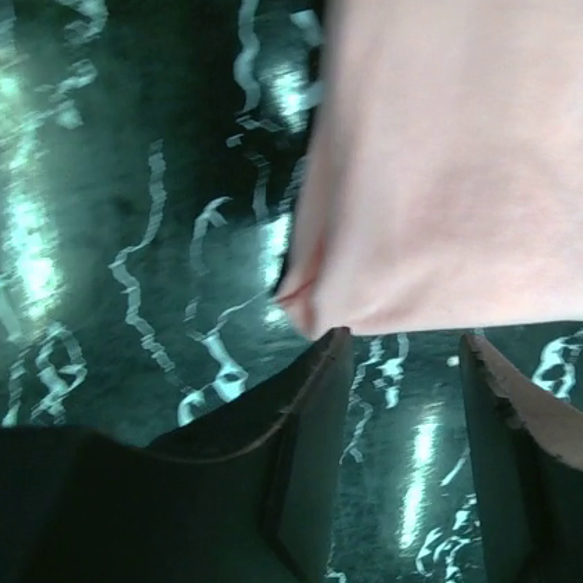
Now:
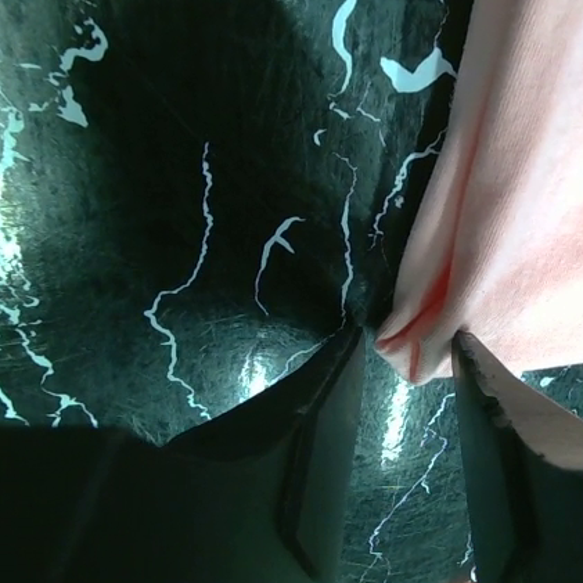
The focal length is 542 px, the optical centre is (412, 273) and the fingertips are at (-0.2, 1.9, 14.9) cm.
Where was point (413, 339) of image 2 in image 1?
[303, 298]
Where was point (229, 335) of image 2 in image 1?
[177, 287]
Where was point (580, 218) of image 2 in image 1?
[426, 203]
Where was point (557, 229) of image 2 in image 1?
[407, 211]
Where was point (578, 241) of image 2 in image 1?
[427, 222]
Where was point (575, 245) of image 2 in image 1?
[425, 225]
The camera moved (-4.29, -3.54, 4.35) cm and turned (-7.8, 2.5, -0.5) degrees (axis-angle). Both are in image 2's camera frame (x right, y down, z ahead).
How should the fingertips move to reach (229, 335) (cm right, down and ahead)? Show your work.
In image 1: (177, 287)
Lens distortion: small
Without the rotation = (177, 287) rotated by (7.8, -2.5, 0.5) degrees = (147, 210)
Parallax in y = 210 - 335 = -125 px
Pixels from centre = 210 - 273 = -63 px
Depth = (focal length · move down - pixels from centre · move ahead) / parallax = (542 · (-3.54) - (-63) · 4.35) / (-125) = (-1918.68 - (-274.05)) / (-125) = -1644.63 / (-125) = 13.2 cm
Right of the camera = (x - centre x) · depth / focal length = (229 - 412) · 13.2 / 542 = -4.5 cm
Down from the camera = (y - centre y) · depth / focal length = (335 - 273) · 13.2 / 542 = 1.5 cm
From the fingertips = (right, down, depth) - fingertips = (-4.5, 1.5, 13.2) - (-0.2, 1.9, 14.9) = (-4.3, -0.4, -1.7) cm
Is that point where the fingertips would close? maybe
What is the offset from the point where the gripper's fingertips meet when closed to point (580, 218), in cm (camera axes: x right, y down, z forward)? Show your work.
In image 1: (426, 203)
Lens distortion: small
Without the rotation = (426, 203) rotated by (7.8, -2.5, 0.5) degrees = (403, 126)
Parallax in x = 403 - 580 = -177 px
Pixels from centre = 403 - 412 = -9 px
Depth = (focal length · move right - pixels from centre · move ahead) / parallax = (542 · (-4.29) - (-9) · 4.35) / (-177) = (-2325.18 - (-39.15)) / (-177) = -2286.03 / (-177) = 12.9 cm
Right of the camera = (x - centre x) · depth / focal length = (580 - 412) · 12.9 / 542 = 4.0 cm
Down from the camera = (y - centre y) · depth / focal length = (218 - 273) · 12.9 / 542 = -1.3 cm
From the fingertips = (right, down, depth) - fingertips = (4.0, -1.3, 12.9) - (-0.2, 1.9, 14.9) = (4.2, -3.2, -2.0) cm
Is that point where the fingertips would close? no
